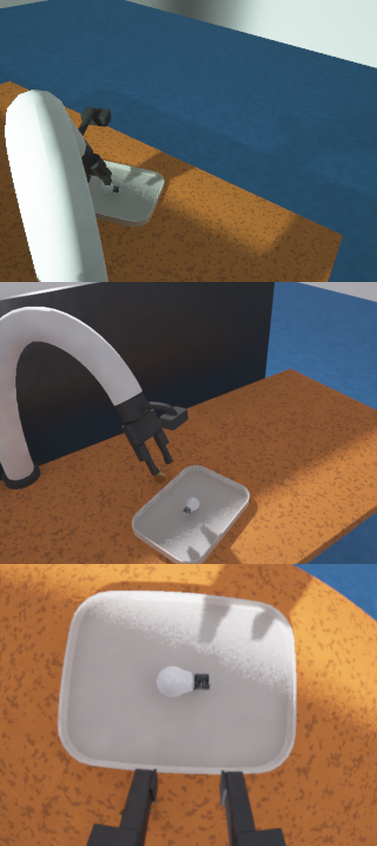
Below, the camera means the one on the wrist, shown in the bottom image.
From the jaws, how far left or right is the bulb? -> Left by 0.3 in
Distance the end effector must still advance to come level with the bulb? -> 3.7 in
